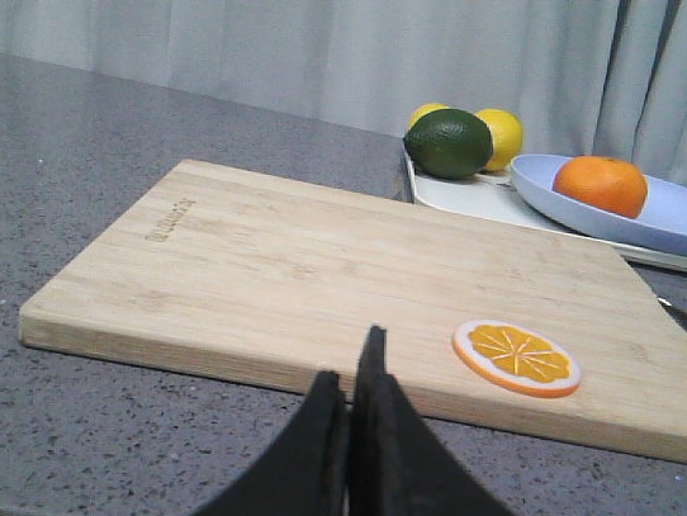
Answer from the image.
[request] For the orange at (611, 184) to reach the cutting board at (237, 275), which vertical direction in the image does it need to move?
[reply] Down
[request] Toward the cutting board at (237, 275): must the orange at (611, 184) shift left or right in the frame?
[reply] Left
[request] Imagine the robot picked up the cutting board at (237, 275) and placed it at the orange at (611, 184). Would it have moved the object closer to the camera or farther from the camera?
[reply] Farther
